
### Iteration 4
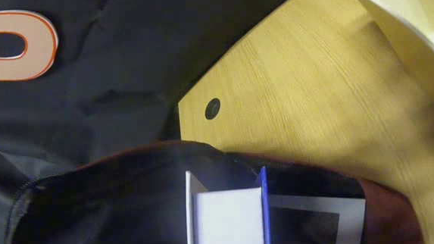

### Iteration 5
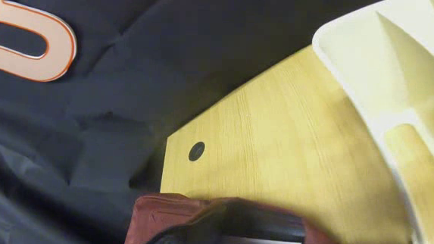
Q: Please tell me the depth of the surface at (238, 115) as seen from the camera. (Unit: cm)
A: Its depth is about 52.0 cm.
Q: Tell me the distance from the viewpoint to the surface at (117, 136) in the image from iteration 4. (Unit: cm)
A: It's about 63.5 cm away.
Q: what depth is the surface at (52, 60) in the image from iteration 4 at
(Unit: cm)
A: It's 42.4 cm away.
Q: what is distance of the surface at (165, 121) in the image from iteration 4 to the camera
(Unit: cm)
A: Maybe 67.5 cm.
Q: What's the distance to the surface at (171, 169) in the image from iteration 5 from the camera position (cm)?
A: 58.8 cm.
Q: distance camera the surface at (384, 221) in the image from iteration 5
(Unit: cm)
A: The camera is 20.9 cm from the surface at (384, 221) in the image from iteration 5.
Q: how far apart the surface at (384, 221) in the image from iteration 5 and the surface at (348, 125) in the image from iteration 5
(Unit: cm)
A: Around 16.3 cm, point to point.
